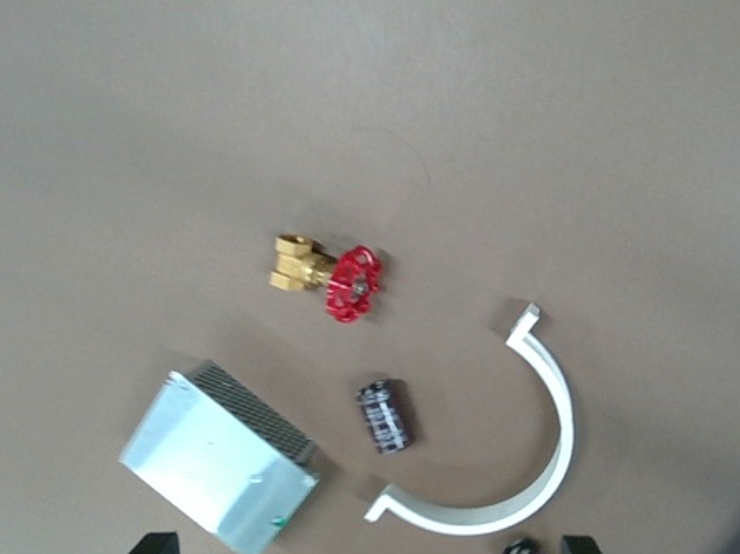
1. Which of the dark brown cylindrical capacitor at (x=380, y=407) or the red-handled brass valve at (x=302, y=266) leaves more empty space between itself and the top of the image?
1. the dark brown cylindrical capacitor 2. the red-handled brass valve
1
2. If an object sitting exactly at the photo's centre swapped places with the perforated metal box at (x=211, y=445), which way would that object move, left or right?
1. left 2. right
1
